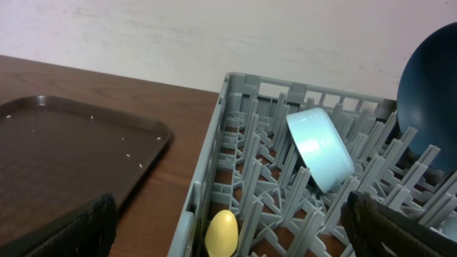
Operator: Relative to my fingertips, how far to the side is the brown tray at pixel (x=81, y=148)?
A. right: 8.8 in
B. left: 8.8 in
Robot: B.
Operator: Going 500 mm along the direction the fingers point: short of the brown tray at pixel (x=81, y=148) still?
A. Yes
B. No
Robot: B.
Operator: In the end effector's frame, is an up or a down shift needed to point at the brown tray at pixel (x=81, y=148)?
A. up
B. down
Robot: B.
